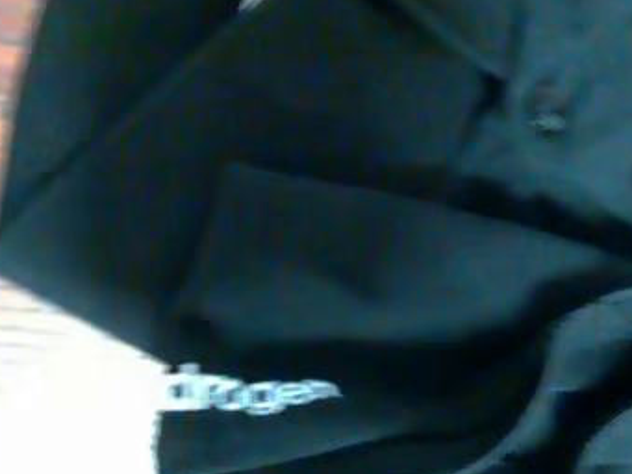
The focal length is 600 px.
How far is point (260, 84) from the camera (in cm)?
12.6
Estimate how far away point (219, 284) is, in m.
0.125
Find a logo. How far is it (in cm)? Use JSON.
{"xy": [199, 391], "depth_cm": 12.1}
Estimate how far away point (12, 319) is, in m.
0.148
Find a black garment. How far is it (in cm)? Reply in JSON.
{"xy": [614, 261], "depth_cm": 14.5}
